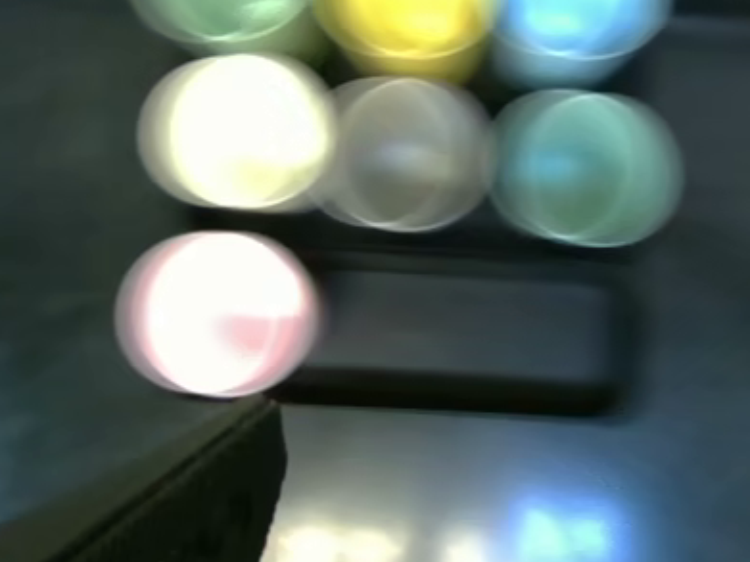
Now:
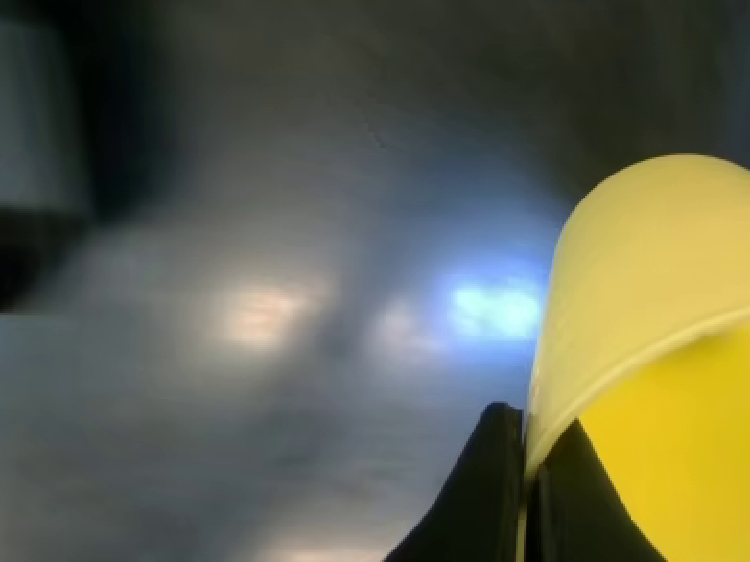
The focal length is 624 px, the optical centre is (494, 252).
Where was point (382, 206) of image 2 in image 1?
[709, 376]
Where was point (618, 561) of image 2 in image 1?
on the gripper
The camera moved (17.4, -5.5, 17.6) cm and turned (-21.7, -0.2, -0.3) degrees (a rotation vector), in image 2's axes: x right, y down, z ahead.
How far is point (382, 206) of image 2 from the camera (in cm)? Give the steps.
In image 1: (709, 376)
Lens distortion: small
Without the rotation = (709, 376) rotated by (21.7, 0.2, 0.3) degrees = (711, 138)
Disparity in x = 711 − 382 = 329 px
Pixels from centre = 711 − 494 = 217 px
Depth = (focal length × move right − pixels from centre × move ahead) / disparity = (624 × 17.4 − 217 × 17.6) / 329 = (10857.6 − 3819.2) / 329 = 7038.4 / 329 = 21.4 cm
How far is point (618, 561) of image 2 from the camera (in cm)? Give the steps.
In image 1: it moves with the camera, so can't triangulate
Depth ≈ 6.3 cm
